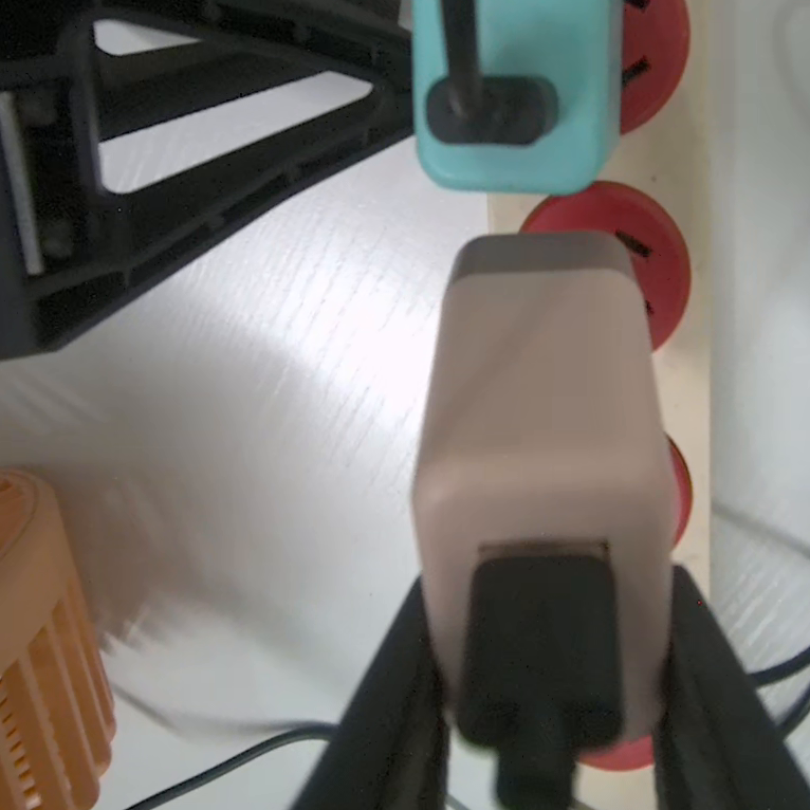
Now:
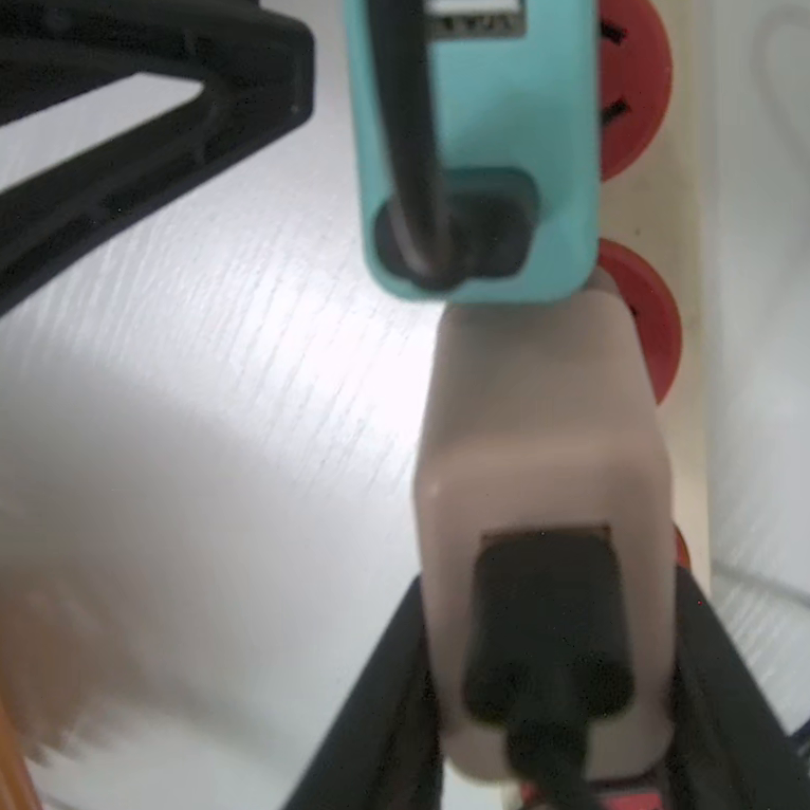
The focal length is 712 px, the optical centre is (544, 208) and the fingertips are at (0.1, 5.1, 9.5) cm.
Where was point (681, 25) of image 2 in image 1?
out of view
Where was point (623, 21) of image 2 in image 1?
out of view
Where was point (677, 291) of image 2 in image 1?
[688, 235]
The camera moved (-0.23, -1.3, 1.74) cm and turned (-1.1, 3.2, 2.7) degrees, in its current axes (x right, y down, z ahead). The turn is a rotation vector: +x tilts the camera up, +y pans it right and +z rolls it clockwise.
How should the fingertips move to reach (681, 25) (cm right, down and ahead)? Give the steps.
Same point in image 1: out of view, so can't triangulate
Estimated depth ≈ 11.8 cm
Right of the camera ≈ 2.3 cm
Down from the camera ≈ -2.8 cm
Offset = (right, down, depth) - fingertips = (2.3, -2.8, 11.8) - (0.1, 5.1, 9.5) = (2.2, -7.9, 2.3) cm
Between the fingers? no
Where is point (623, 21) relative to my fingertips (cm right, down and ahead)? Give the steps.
Same point in image 1: out of view, so can't triangulate
Estimated depth ≈ 11.4 cm
Right of the camera ≈ 1.3 cm
Down from the camera ≈ -2.8 cm
Offset = (right, down, depth) - fingertips = (1.3, -2.8, 11.4) - (0.1, 5.1, 9.5) = (1.2, -7.9, 1.9) cm
Between the fingers? no
